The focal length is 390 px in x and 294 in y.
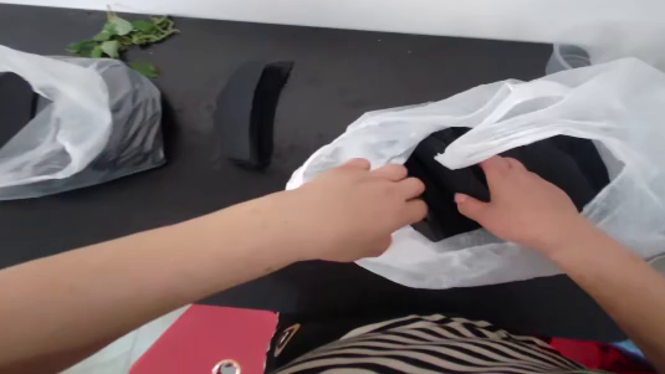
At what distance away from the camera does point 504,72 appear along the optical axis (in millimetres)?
587

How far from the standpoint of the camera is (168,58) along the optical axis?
0.655m

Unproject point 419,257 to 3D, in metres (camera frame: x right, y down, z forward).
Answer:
(0.085, 0.088, 0.401)

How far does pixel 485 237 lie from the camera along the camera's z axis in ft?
1.336

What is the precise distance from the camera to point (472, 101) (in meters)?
0.412

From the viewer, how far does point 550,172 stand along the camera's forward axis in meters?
0.438

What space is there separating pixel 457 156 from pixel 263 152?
0.330 meters

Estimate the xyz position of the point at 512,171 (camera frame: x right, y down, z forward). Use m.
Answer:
(0.177, -0.020, 0.377)

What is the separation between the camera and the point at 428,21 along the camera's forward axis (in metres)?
0.583

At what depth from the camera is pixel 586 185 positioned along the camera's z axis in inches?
16.64

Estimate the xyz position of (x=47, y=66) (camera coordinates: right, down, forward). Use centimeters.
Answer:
(-32.7, -18.4, 45.1)

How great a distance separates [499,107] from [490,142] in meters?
0.078

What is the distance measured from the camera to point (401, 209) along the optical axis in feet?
1.071

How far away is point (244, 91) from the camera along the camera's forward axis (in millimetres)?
587

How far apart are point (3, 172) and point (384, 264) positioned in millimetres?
437

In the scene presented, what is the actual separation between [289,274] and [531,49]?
0.605m
